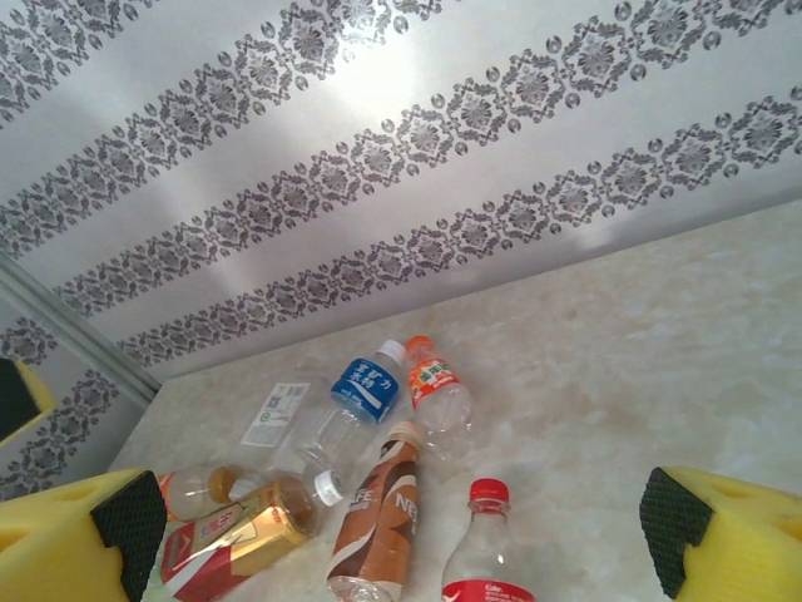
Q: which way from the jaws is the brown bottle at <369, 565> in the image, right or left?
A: left
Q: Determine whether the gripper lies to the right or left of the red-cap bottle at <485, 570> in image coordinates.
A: left
